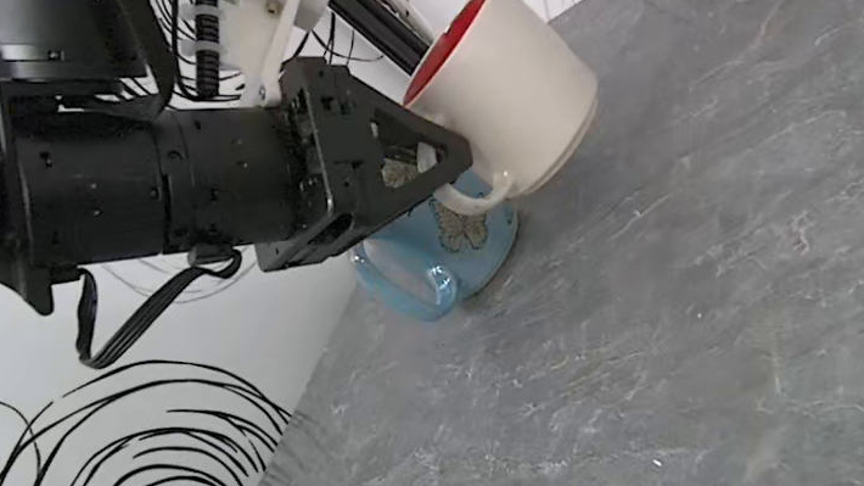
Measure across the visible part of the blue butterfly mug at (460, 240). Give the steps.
True size: about 11.7 cm
Opposite edges: (376, 297), (512, 206)
Size in pixels = sqrt((512 - 376)^2 + (297 - 206)^2) = 164 px
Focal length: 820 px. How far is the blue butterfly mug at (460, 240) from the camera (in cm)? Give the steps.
Depth = focal length * true size / size in pixels = 820 * 11.7 / 164 = 58.5 cm
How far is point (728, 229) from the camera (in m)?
0.411
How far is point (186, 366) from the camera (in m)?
0.789
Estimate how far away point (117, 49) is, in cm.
30.4
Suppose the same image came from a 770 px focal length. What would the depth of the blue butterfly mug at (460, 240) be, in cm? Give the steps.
Depth = focal length * true size / size in pixels = 770 * 11.7 / 164 = 54.9 cm
